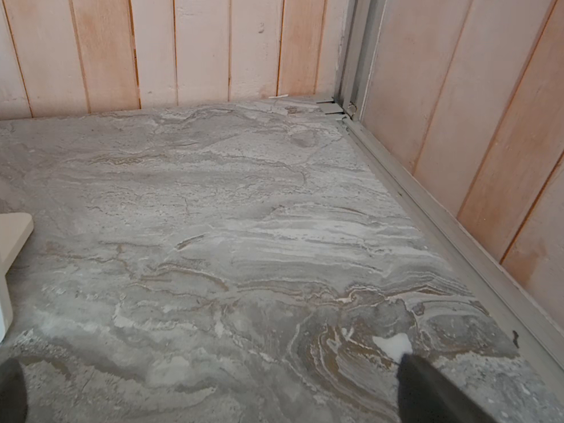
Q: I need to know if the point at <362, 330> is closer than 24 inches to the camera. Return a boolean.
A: true
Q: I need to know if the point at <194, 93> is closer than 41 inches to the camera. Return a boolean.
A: true
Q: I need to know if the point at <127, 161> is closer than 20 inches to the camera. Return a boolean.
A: true
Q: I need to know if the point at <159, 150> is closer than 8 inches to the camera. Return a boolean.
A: false
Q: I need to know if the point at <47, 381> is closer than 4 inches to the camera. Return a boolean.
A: false
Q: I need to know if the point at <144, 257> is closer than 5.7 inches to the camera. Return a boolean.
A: false
